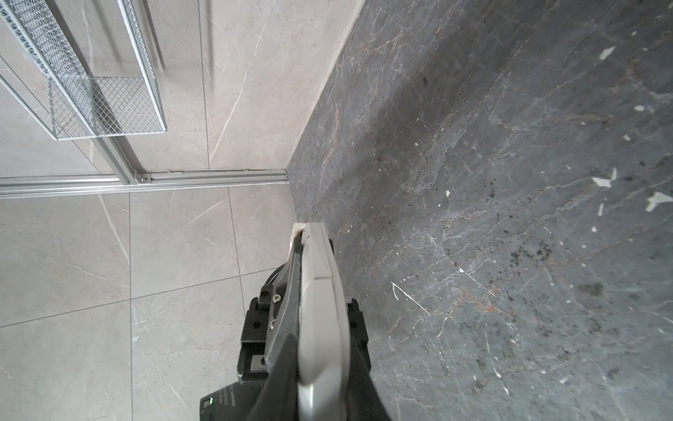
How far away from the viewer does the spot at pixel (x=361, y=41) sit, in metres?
0.360 m, roughly.

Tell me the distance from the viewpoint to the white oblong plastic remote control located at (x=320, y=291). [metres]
Maybe 0.090 m.

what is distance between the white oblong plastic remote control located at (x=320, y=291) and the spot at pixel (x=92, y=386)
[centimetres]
The distance is about 70.6 cm.

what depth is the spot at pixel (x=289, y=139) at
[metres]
About 0.664 m.

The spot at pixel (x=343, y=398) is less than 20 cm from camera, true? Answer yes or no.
yes

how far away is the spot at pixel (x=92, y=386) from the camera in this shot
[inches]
Somewhere near 19.4 in.

